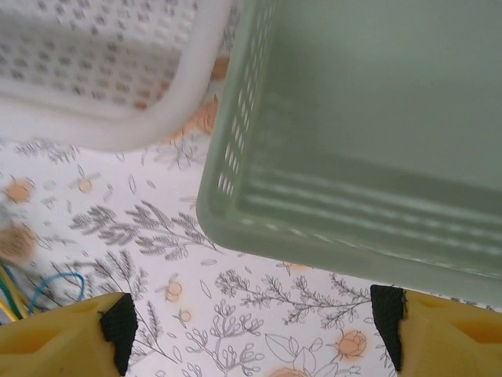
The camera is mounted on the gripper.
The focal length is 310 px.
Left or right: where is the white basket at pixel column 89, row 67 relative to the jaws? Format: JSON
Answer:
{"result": "left"}
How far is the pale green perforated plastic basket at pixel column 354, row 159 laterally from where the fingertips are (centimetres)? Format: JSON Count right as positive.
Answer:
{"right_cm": 7.4}
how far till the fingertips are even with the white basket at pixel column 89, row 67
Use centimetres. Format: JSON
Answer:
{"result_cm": 17.5}
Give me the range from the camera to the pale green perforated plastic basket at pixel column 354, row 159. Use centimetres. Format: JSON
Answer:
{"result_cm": 22.4}
